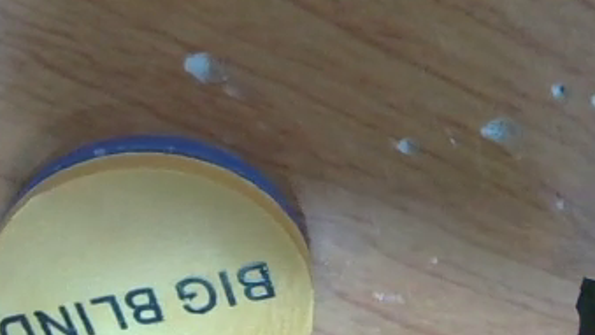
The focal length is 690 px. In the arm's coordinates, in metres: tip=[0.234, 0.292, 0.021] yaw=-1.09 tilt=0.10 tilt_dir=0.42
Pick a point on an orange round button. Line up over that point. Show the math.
Orange round button: at (150, 292)
Where the gripper would land: (248, 308)
Error right in the picture: about -0.014 m
Error up in the picture: about 0.003 m
Picture right, in the arm's axes = (cos(yaw), sin(yaw)) = (cos(-1.09), sin(-1.09)) = (0.462, -0.887)
Picture up, in the arm's axes = (-sin(yaw), cos(yaw)) = (0.887, 0.462)
Move = error right * picture right + error up * picture up = -0.014 * (0.462, -0.887) + 0.003 * (0.887, 0.462) = (-0.004, 0.014) m
Goal = tip + move = (0.234, 0.292) + (-0.004, 0.014) = (0.230, 0.306) m
Distance to move = sqrt((-0.004)^2 + 0.014^2) = 0.015 m
Lined up to begin with (within 0.02 m)? 0.015 < 0.02, so yes
